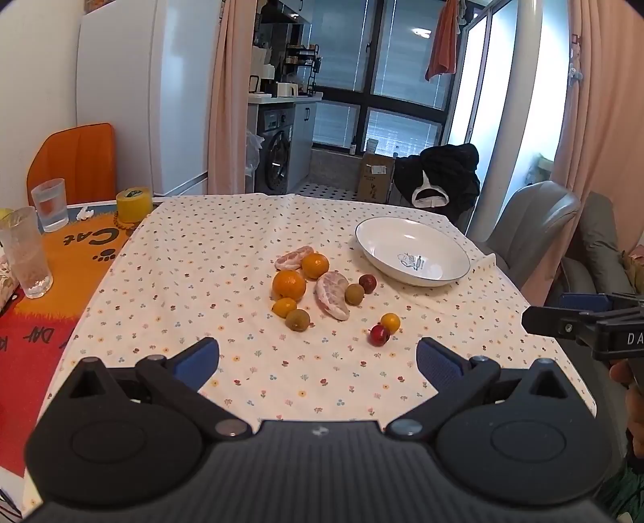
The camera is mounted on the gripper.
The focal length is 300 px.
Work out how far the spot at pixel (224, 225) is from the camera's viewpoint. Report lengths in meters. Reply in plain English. The depth of the spot at pixel (224, 225) is 0.538 meters.
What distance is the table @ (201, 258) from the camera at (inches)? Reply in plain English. The table @ (201, 258) appears at a camera distance of 17.4 inches.
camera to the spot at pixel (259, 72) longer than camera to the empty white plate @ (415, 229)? yes
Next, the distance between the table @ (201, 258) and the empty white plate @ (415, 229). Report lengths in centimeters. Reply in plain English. A string stretched from the table @ (201, 258) to the empty white plate @ (415, 229) would measure 39.4 centimeters.
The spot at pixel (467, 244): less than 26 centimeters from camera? no
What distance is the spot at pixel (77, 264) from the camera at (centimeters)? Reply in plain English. Measured from the camera, the spot at pixel (77, 264) is 38.5 centimeters away.
